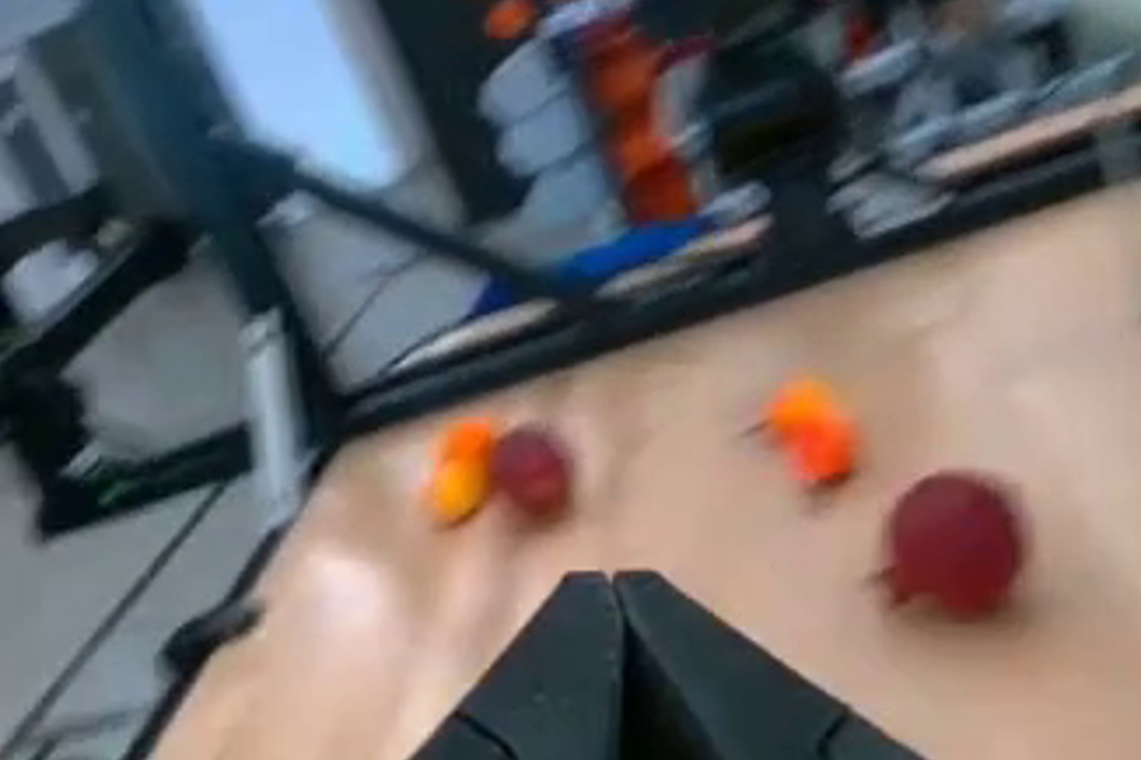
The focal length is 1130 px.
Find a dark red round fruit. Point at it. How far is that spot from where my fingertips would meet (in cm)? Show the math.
Where the fingertips would meet: pixel (603, 614), depth ≈ 10.9 cm
Dark red round fruit: pixel (953, 523), depth ≈ 38.0 cm
Ahead = object depth - fingertip depth = 38.0 - 10.9 = 27.1 cm
Right of the fingertips ≈ 14.5 cm
Down from the fingertips ≈ 1.6 cm
Total distance = sqrt(ahead^2 + right^2 + down^2) = sqrt(27.1^2 + 14.5^2 + 1.6^2) = 30.8 cm
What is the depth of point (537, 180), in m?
2.94
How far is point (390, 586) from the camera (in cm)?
60.6
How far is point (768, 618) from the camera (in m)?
0.44
